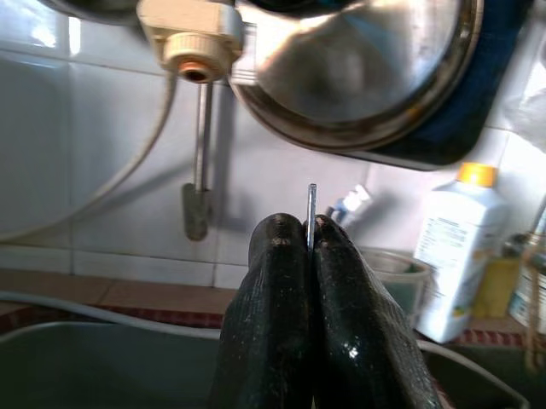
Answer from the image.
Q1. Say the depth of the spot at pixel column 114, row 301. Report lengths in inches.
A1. Approximately 16.4 inches.

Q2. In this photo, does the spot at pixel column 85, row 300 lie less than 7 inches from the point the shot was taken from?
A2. No.

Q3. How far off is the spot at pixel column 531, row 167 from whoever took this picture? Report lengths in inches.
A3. Approximately 19.0 inches.

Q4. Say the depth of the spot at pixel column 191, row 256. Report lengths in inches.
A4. Approximately 18.4 inches.

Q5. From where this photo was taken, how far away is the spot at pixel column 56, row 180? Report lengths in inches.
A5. Approximately 16.4 inches.

